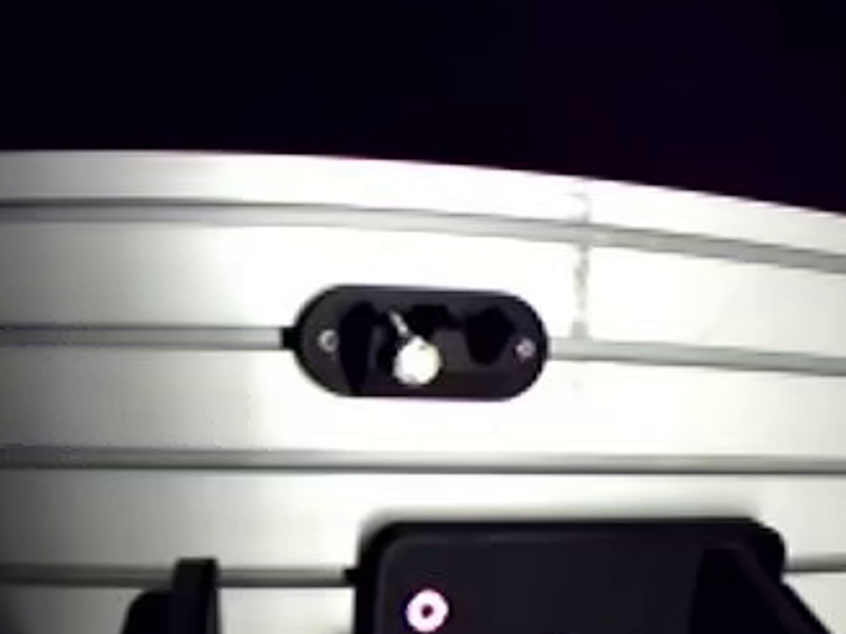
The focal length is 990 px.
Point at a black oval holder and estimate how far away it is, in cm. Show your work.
Position in the image: (349, 341)
Edges: (282, 338), (547, 347)
Size in pixels = sqrt((547 - 282)**2 + (347 - 338)**2) = 265 px
Actual size ~ 11.0 cm
Depth = focal length * actual size / size in pixels = 990 * 11.0 / 265 = 41.1 cm
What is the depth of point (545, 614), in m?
0.433
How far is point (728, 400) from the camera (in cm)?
42.6
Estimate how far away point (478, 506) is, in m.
0.422
